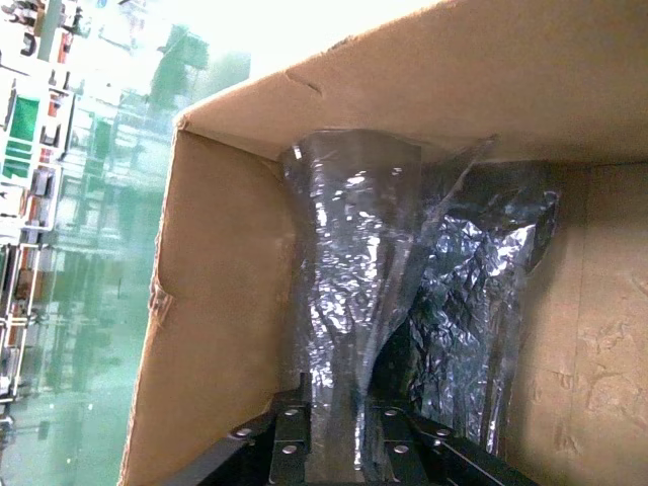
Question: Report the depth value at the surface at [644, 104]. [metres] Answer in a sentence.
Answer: I'd estimate 0.148 m.

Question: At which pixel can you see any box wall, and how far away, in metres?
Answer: [213, 334], 0.261 m

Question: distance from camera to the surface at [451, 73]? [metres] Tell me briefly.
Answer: About 0.145 m from the camera.

